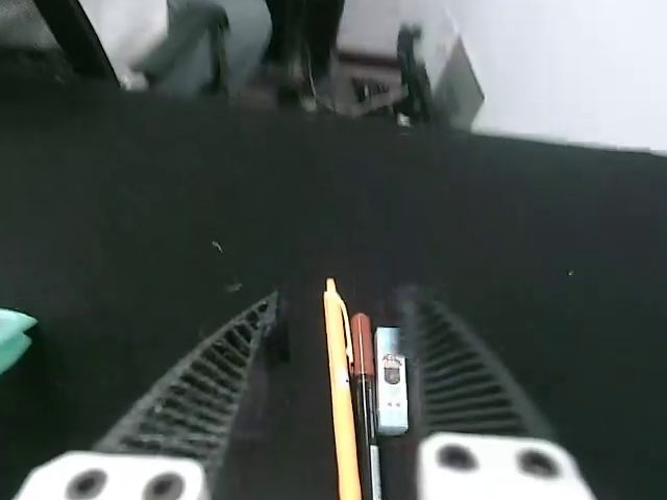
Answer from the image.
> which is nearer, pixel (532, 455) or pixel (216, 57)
Pixel (532, 455) is in front.
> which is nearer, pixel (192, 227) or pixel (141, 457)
Pixel (141, 457) is in front.
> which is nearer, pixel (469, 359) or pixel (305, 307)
Pixel (469, 359) is in front.
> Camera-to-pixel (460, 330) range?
I'd say 0.107 m.
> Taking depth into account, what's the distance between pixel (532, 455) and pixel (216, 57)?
The distance is about 0.693 m.
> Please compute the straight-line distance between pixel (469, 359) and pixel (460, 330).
It comes to 0.010 m.
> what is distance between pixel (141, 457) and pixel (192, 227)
Estimated: 0.269 m.
